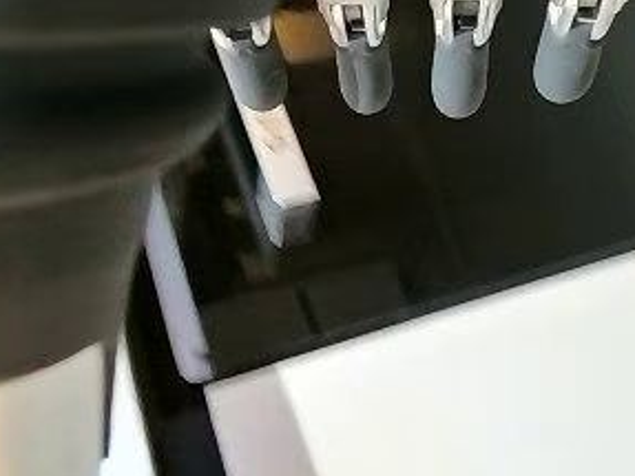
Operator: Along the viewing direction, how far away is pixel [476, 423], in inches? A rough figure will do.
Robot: 14in
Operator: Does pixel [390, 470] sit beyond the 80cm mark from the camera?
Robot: No
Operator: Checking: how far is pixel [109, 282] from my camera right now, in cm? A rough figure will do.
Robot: 7cm
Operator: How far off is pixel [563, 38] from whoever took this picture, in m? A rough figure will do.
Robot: 0.16m
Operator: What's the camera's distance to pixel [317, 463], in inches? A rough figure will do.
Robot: 13in
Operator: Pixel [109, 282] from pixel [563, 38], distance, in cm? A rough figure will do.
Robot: 13cm
